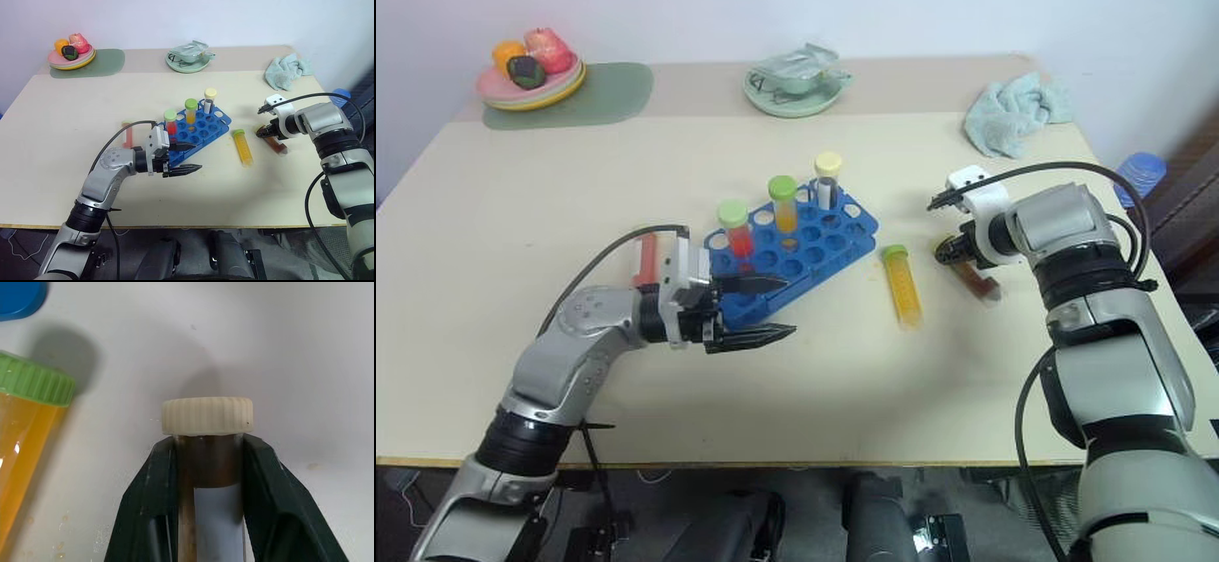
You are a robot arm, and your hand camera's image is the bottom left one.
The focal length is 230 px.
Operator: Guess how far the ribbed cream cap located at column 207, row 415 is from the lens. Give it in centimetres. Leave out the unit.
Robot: 7.6
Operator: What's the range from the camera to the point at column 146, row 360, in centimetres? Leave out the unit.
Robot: 10.8
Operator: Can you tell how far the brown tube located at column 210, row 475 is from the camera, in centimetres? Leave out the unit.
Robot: 7.9
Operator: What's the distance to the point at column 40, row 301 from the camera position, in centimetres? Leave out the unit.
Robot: 10.7
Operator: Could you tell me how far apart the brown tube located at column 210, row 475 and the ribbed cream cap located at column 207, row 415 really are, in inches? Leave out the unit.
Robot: 0.8
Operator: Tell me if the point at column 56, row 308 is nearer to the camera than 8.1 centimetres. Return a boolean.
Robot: False
